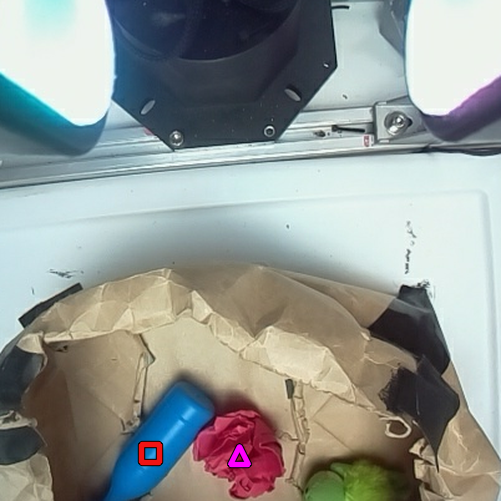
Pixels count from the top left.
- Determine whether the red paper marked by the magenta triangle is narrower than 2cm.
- no
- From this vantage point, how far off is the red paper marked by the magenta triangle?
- 25.3cm
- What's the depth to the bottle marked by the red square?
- 26.0cm
